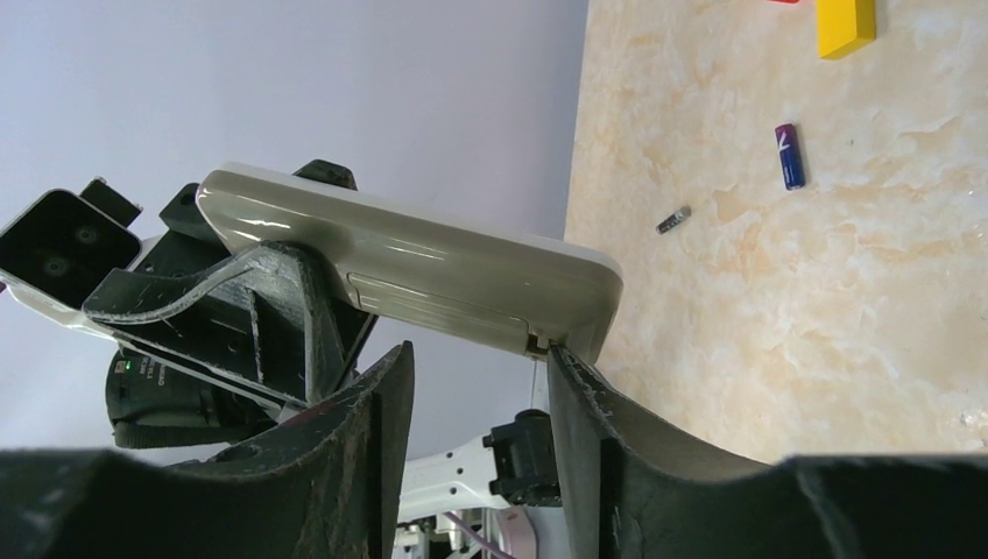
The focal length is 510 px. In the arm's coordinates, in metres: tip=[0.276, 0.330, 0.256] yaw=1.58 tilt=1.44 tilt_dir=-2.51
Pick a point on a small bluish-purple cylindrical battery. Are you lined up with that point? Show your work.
Small bluish-purple cylindrical battery: at (787, 142)
Spot straight below the gripper: (514, 351)
Error right in the picture ≈ -0.119 m (measured in the arm's xy plane; from this camera angle, the point appears right of the landing spot)
Error up in the picture ≈ 0.124 m
Picture right, in the arm's axes = (cos(yaw), sin(yaw)) = (cos(1.58), sin(1.58)) = (-0.009, 1.000)
Picture up, in the arm's axes = (-sin(yaw), cos(yaw)) = (-1.000, -0.009)
Move = error right × picture right + error up × picture up = -0.119 × (-0.009, 1.000) + 0.124 × (-1.000, -0.009) = (-0.123, -0.120) m
Target = tip + move = (0.276, 0.330) + (-0.123, -0.120) = (0.153, 0.210) m
Distance to move = √((-0.123)² + (-0.120)²) = 0.172 m
Lined up (within 0.02 m)? 0.172 ≥ 0.02, so no
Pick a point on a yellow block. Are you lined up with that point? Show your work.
Yellow block: at (838, 43)
Spot straight below the gripper: (514, 351)
Error right in the picture ≈ -0.072 m (measured in the arm's xy plane; from this camera angle, the point appears right of the landing spot)
Error up in the picture ≈ 0.166 m
Picture right, in the arm's axes = (cos(yaw), sin(yaw)) = (cos(1.58), sin(1.58)) = (-0.009, 1.000)
Picture up, in the arm's axes = (-sin(yaw), cos(yaw)) = (-1.000, -0.009)
Move = error right × picture right + error up × picture up = -0.072 × (-0.009, 1.000) + 0.166 × (-1.000, -0.009) = (-0.165, -0.073) m
Target = tip + move = (0.276, 0.330) + (-0.165, -0.073) = (0.111, 0.257) m
Distance to move = √((-0.165)² + (-0.073)²) = 0.180 m
Lined up (within 0.02 m)? 0.180 ≥ 0.02, so no
